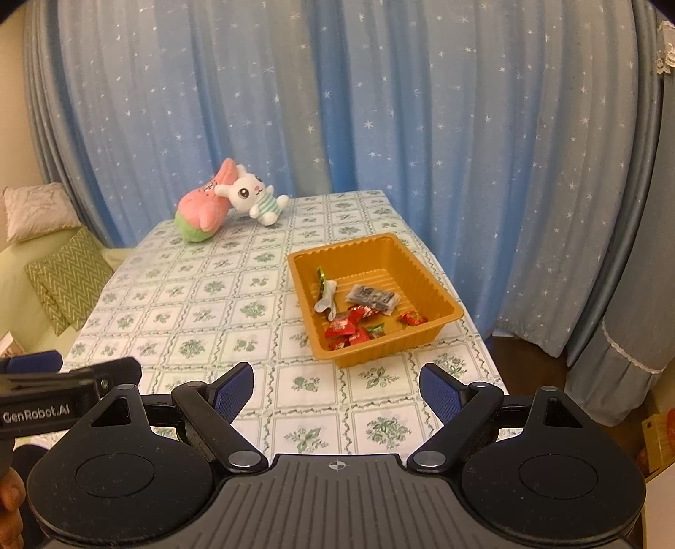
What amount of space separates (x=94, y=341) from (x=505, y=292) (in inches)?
56.10

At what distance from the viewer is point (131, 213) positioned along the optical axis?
1.26 metres

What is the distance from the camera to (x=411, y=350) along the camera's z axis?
446 millimetres

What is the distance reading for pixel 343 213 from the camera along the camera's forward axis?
840 millimetres

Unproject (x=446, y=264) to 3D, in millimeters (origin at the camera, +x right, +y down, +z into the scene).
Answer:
(414, -107, 1138)

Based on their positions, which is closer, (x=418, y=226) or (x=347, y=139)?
(x=347, y=139)

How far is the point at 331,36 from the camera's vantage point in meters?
0.73

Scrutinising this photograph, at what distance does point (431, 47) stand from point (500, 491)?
1.04 m

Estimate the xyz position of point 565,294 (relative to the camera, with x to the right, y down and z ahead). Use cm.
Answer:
(94.9, 0.9, 106.1)

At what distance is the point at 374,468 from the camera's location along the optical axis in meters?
0.06

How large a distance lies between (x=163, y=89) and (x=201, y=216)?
0.65 m

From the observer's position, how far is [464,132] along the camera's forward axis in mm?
835

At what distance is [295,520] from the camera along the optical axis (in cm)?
4.1

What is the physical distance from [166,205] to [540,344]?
180.1 centimetres

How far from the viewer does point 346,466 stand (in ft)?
0.18

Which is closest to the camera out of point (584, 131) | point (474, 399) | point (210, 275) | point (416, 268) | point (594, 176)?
point (474, 399)

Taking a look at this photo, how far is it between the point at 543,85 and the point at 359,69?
0.60 meters

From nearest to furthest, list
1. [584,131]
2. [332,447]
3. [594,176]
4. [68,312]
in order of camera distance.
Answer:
[332,447]
[584,131]
[594,176]
[68,312]

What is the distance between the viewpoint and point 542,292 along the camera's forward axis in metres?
1.14

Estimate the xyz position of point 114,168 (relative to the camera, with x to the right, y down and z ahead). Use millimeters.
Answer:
(-1034, -581, 1127)

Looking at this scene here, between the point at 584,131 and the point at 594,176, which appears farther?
the point at 594,176

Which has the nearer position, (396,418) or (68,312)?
(396,418)

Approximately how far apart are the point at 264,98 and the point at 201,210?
46.9cm
